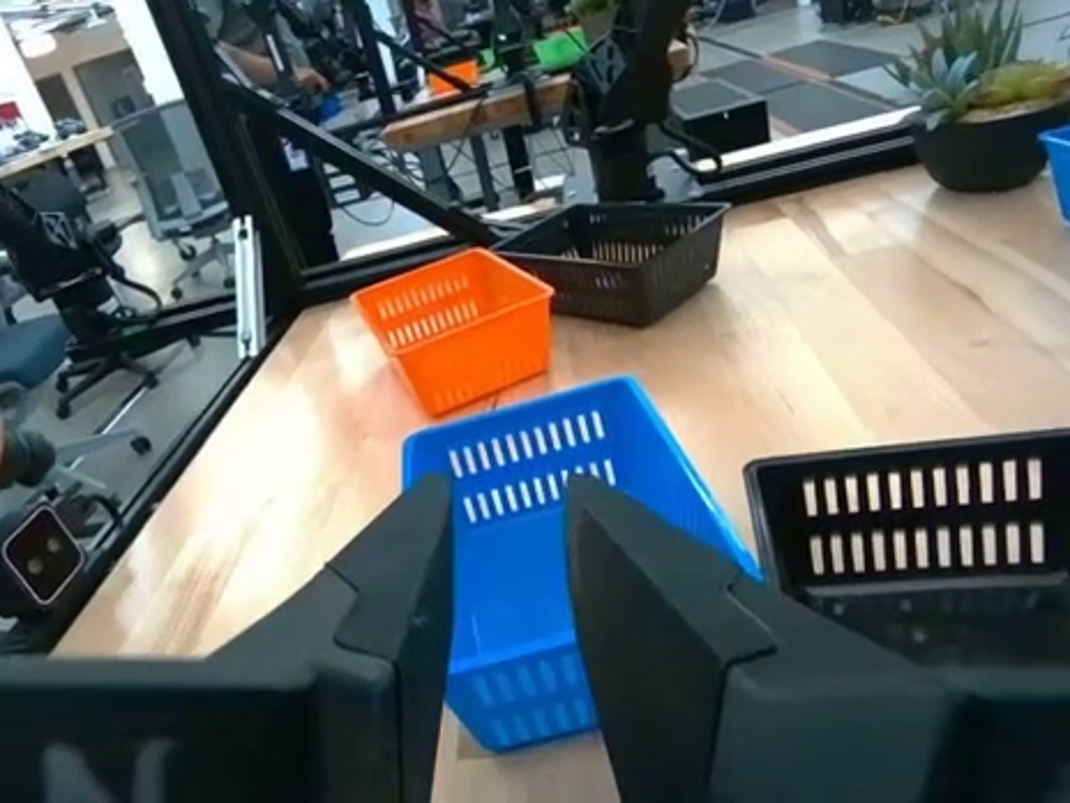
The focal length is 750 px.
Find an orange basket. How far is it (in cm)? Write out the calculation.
Position in the image: (471, 333)
Opposite edges: (391, 357), (552, 289)
Size in the image = sqrt((552 - 391)^2 + (357 - 289)^2) = 175 px
Actual size ≈ 11.4 cm
Depth = focal length * actual size / size in the image = 750 * 11.4 / 175 = 48.9 cm
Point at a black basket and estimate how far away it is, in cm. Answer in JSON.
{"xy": [614, 275], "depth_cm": 51.7}
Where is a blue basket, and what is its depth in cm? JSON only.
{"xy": [589, 430], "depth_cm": 35.6}
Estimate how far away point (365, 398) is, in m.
0.561
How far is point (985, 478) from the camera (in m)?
0.258
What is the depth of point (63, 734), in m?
0.035
